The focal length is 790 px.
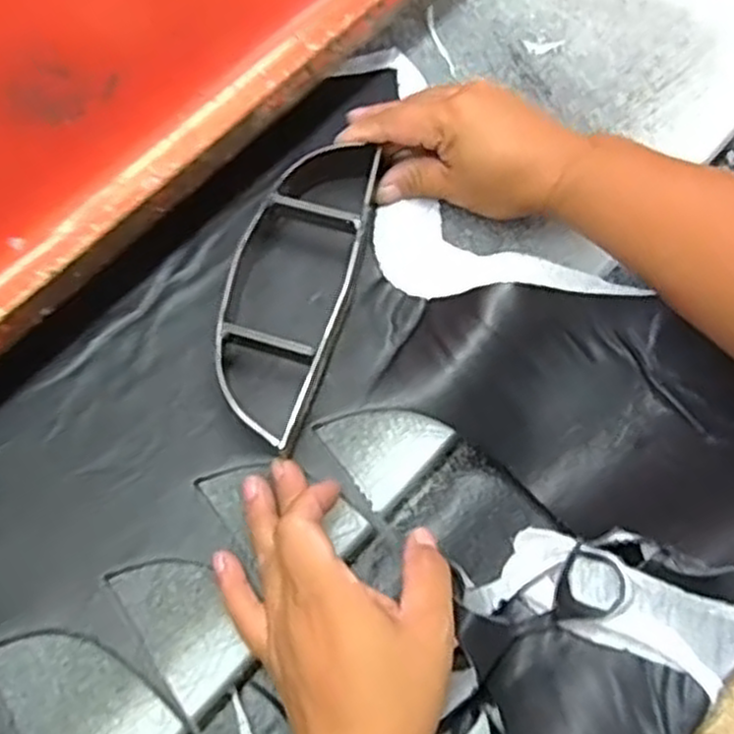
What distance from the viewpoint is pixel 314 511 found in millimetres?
382

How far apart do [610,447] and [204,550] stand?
23.7cm

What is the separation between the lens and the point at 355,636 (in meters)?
0.34

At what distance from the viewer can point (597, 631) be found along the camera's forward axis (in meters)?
0.38

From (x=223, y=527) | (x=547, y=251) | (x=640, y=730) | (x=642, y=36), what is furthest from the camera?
(x=642, y=36)

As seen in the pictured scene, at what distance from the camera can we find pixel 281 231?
48.3 cm

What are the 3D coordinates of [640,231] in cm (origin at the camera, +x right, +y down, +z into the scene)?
(14.0, -6.9, 40.2)

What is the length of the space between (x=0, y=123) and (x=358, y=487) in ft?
0.80

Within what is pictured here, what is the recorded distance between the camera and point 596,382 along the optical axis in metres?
0.46

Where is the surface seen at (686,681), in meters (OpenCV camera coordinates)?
(0.151, 0.149, 0.372)

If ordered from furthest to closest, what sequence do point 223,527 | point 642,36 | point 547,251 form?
point 642,36, point 547,251, point 223,527

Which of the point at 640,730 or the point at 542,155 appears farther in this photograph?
the point at 542,155

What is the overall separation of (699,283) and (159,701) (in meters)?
0.33

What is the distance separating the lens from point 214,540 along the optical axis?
0.41 meters

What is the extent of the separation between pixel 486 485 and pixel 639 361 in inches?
4.64

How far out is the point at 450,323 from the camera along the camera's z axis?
44.8cm

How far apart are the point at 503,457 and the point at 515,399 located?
0.03 m

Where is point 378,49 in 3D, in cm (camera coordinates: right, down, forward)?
(0.8, -22.2, 54.9)

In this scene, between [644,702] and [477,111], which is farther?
[477,111]

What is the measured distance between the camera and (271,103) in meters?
0.45

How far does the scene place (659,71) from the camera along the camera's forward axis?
54.2 cm

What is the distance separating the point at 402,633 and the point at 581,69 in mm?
399
